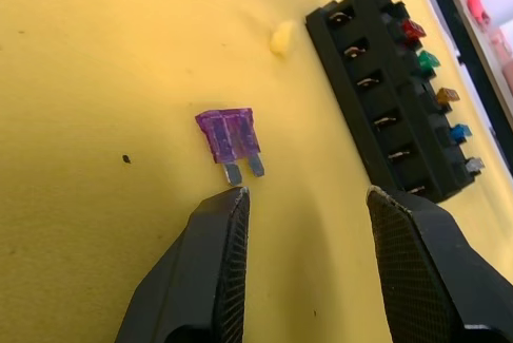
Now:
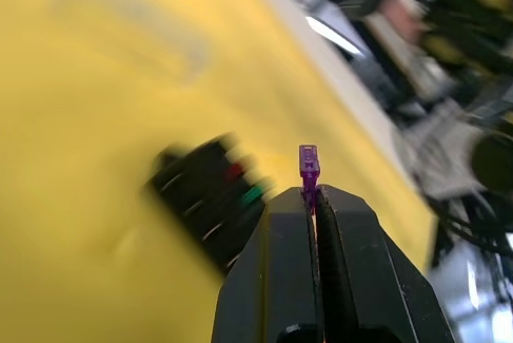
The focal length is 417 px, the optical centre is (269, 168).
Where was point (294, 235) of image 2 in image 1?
on the gripper
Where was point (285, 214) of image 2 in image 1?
on the gripper
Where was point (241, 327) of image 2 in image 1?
on the gripper
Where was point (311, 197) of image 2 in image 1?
on the gripper
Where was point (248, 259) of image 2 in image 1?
on the gripper
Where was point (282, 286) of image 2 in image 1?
on the gripper
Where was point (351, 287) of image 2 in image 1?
on the gripper
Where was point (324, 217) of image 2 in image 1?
on the gripper
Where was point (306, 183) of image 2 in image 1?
on the gripper
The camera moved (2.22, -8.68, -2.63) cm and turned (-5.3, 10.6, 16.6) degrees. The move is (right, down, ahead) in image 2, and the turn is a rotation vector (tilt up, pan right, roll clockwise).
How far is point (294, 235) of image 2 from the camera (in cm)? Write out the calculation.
In image 1: it moves with the camera, so can't triangulate
Estimated depth ≈ 7.1 cm
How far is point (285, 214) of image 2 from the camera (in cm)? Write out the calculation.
In image 1: it moves with the camera, so can't triangulate
Estimated depth ≈ 7.6 cm
